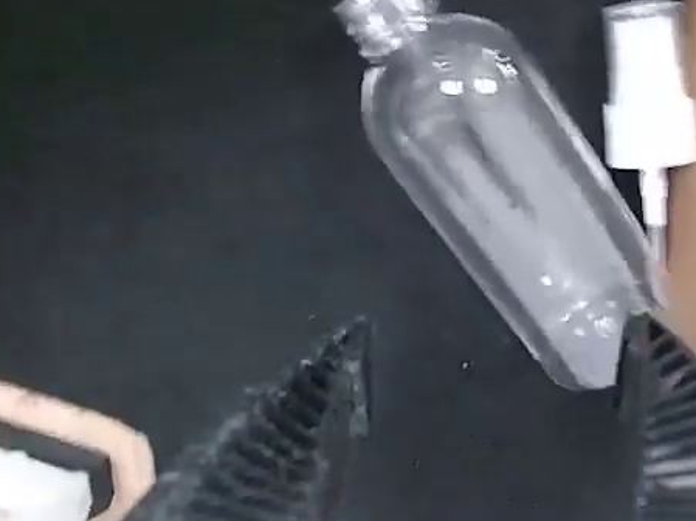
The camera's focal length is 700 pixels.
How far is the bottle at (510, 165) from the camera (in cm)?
19.3
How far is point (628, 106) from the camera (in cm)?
18.5
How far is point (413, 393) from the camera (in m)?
0.206
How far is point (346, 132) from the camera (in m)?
0.181
